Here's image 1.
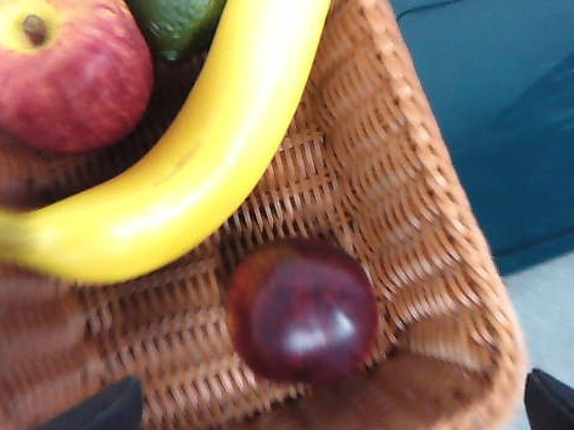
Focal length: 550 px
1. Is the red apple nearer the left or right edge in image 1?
left
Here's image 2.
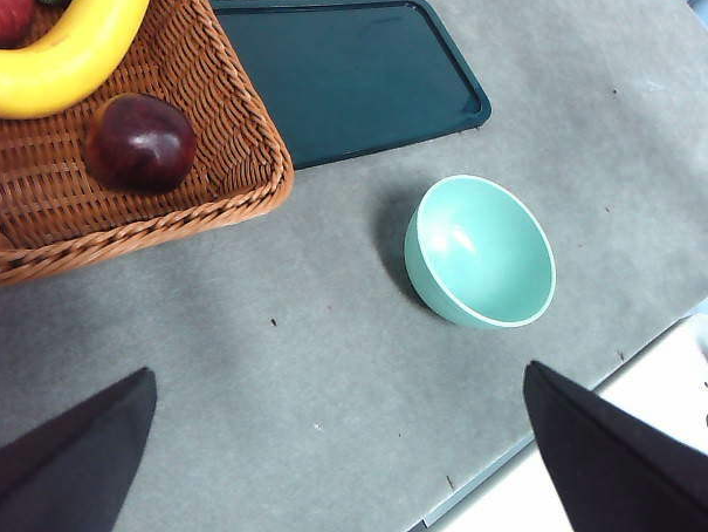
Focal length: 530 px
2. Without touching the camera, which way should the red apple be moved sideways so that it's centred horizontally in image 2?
right
